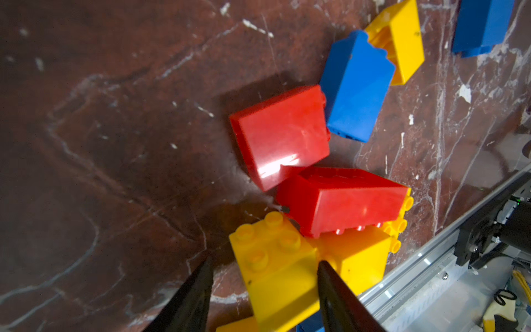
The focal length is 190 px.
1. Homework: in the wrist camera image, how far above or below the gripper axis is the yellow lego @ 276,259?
up 0.018 meters
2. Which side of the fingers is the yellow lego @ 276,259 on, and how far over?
right 0.006 meters
